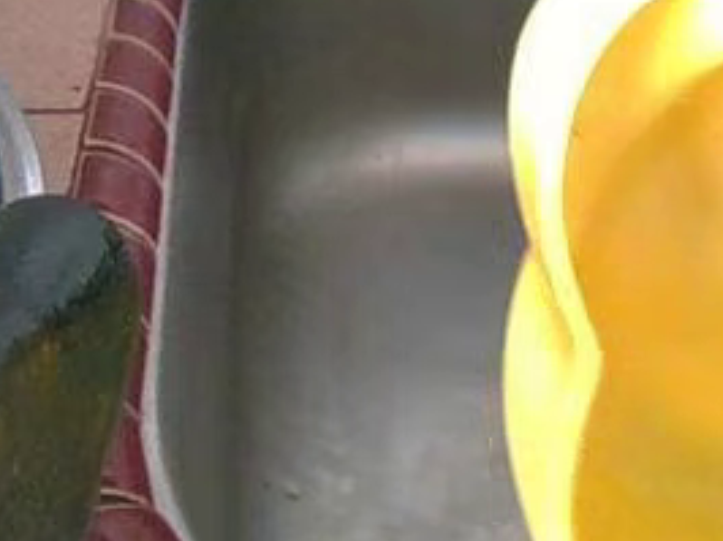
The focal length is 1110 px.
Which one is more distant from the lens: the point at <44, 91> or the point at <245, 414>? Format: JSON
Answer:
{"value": "point at <245, 414>"}
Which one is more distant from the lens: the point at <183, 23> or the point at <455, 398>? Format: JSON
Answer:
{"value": "point at <455, 398>"}
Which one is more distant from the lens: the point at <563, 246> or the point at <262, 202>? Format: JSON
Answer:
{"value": "point at <262, 202>"}
